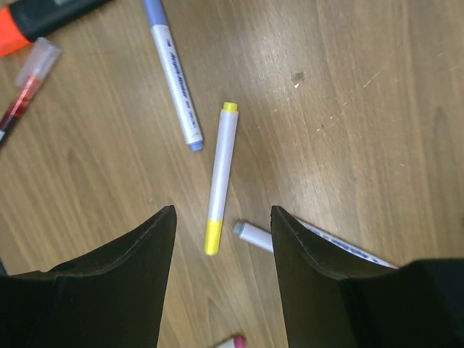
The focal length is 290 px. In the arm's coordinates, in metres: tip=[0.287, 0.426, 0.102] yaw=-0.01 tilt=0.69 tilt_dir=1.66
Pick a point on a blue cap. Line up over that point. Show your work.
Blue cap: pixel (154, 16)
Spot straight below the gripper: (234, 181)
Error right in the image ≈ -0.054 m
Error up in the image ≈ 0.120 m
Image right, in the arm's axes = (cos(yaw), sin(yaw)) = (cos(-0.01), sin(-0.01)) = (1.000, -0.010)
Image up, in the arm's axes = (-sin(yaw), cos(yaw)) = (0.010, 1.000)
Move = error right × image right + error up × image up = -0.054 × (1.000, -0.010) + 0.120 × (0.010, 1.000) = (-0.053, 0.121) m
New position = tip + move = (0.287, 0.426) + (-0.053, 0.121) = (0.234, 0.547) m
Distance to move = √((-0.053)² + 0.121²) = 0.132 m
Lined up to begin with (within 0.02 m)? 0.132 ≥ 0.02, so no
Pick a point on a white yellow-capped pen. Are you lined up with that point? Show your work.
White yellow-capped pen: pixel (229, 114)
Spot straight below the gripper: (234, 181)
Error right in the image ≈ -0.003 m
Error up in the image ≈ 0.053 m
Image right, in the arm's axes = (cos(yaw), sin(yaw)) = (cos(-0.01), sin(-0.01)) = (1.000, -0.010)
Image up, in the arm's axes = (-sin(yaw), cos(yaw)) = (0.010, 1.000)
Move = error right × image right + error up × image up = -0.003 × (1.000, -0.010) + 0.053 × (0.010, 1.000) = (-0.002, 0.053) m
New position = tip + move = (0.287, 0.426) + (-0.002, 0.053) = (0.285, 0.479) m
Distance to move = √((-0.002)² + 0.053²) = 0.053 m
Lined up (within 0.02 m)? 0.053 ≥ 0.02, so no
